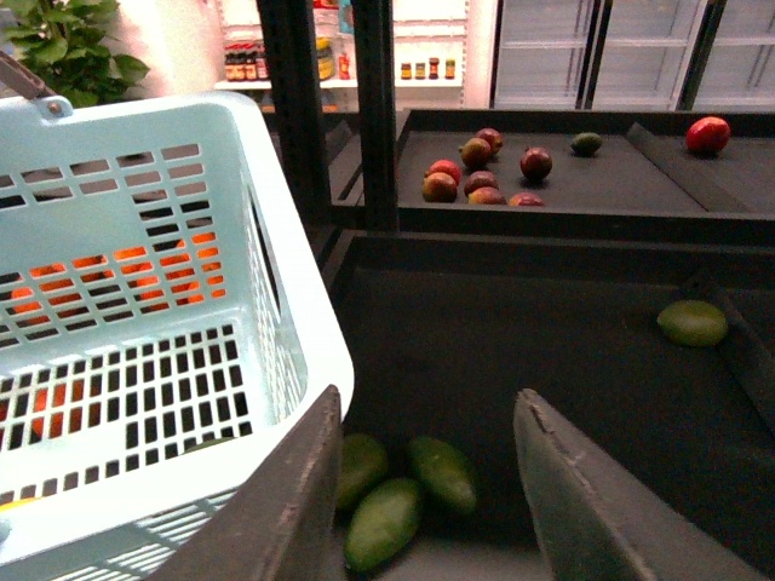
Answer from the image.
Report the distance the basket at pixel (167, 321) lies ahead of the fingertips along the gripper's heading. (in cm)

27.9 cm

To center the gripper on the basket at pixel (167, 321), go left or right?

Left

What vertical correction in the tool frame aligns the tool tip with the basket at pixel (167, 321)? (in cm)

Down 16.2 cm

